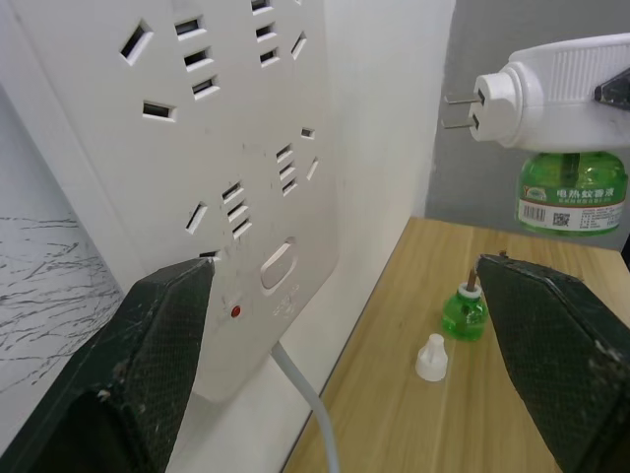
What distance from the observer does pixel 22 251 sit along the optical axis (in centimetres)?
8.7

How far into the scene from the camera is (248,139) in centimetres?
11.5

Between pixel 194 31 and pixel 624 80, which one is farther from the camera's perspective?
pixel 624 80

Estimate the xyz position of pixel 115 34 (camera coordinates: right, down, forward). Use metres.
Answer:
(-0.039, -0.040, 0.076)

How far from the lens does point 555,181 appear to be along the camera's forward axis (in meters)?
0.176

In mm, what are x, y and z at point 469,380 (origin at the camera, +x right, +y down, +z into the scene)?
(147, 137, 361)

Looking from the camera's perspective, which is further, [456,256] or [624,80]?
[456,256]

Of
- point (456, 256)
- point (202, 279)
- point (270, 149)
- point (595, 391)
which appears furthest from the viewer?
point (456, 256)

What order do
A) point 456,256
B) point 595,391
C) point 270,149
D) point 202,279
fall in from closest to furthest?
point 595,391 → point 202,279 → point 270,149 → point 456,256

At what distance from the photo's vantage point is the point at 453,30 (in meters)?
0.600

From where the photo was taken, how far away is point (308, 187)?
6.07 inches

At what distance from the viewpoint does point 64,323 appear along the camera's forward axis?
10.3cm

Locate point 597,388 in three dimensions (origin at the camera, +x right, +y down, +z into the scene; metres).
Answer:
(0.045, 0.024, 0.060)

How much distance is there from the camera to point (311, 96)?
0.140 m

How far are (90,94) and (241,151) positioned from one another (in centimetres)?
4.4

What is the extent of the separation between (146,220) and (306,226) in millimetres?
76

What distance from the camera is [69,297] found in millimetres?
99

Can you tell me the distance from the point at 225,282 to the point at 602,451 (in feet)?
0.323

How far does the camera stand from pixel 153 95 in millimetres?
86

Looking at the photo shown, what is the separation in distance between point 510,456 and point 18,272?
1.142 feet

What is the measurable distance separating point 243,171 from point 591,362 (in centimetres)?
9.5

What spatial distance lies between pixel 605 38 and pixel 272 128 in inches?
5.18

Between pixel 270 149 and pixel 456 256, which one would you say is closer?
pixel 270 149
